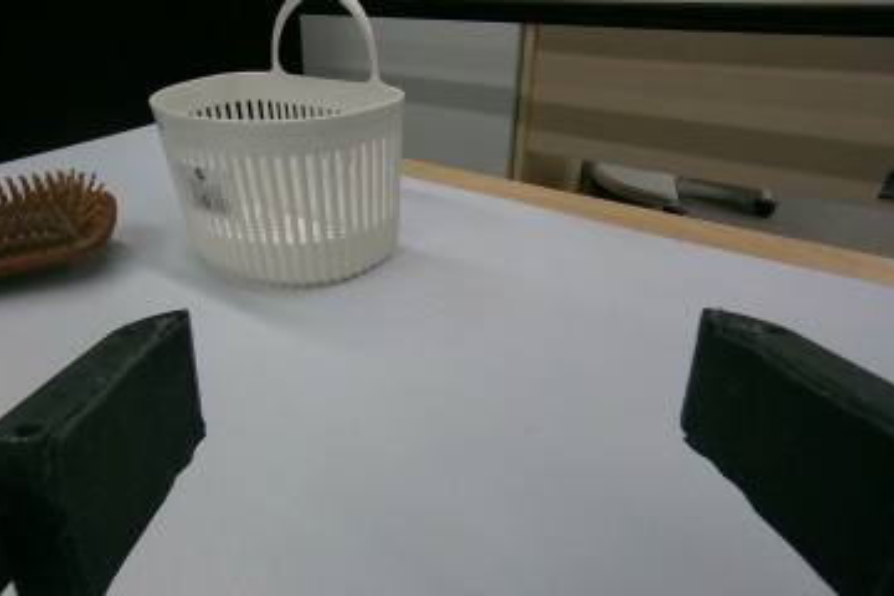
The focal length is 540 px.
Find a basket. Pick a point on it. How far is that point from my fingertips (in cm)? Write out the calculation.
Where the fingertips would meet: at (436, 329), depth ≈ 11.2 cm
Basket: at (279, 140), depth ≈ 27.1 cm
Ahead = object depth − fingertip depth = 27.1 − 11.2 = 15.9 cm
Right of the fingertips ≈ -6.6 cm
Down from the fingertips ≈ -8.6 cm
Distance = √(ahead² + right² + down²) = √(15.9² + (-6.6)² + (-8.6)²) = 19.2 cm
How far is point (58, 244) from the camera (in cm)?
34.1
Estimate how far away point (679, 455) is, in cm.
20.8
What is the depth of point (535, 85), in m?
1.41
